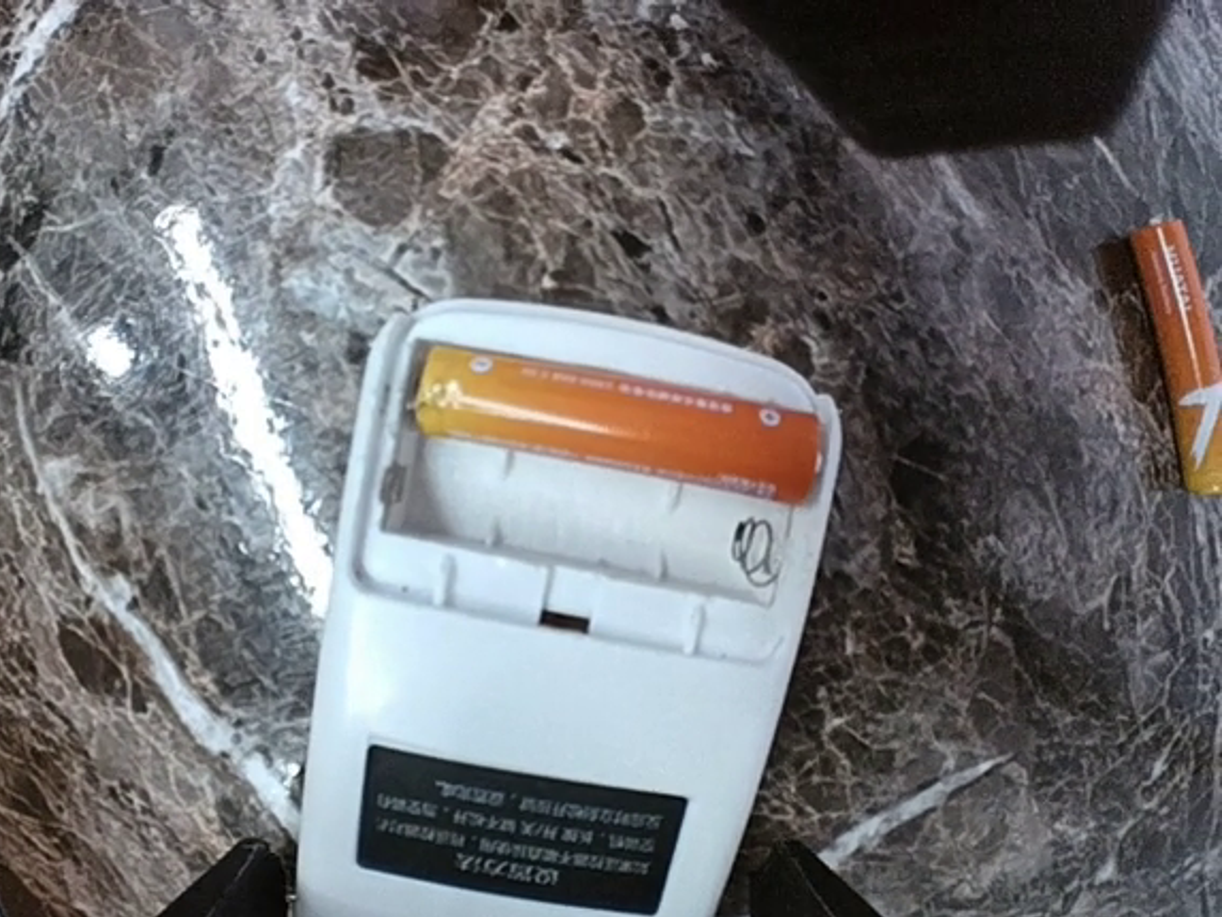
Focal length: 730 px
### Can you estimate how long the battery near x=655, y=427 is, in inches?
around 1.7in

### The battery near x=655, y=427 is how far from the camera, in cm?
Depth: 7.4cm.

